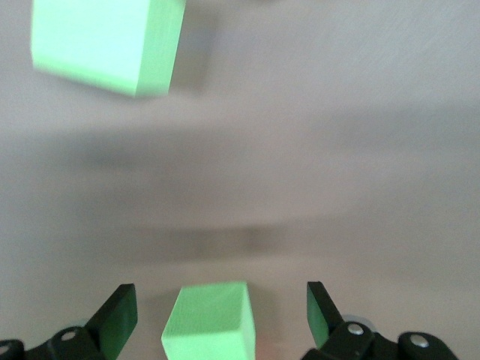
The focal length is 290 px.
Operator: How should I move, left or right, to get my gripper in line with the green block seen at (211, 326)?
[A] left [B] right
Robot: A
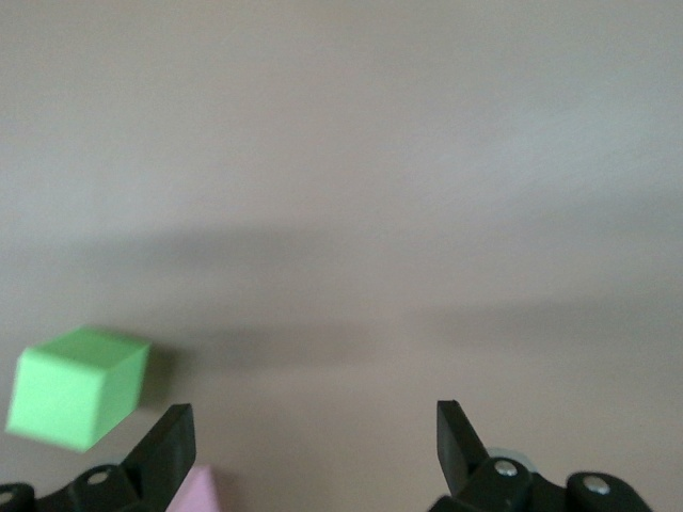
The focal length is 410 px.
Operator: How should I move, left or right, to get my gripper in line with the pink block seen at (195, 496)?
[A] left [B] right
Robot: A
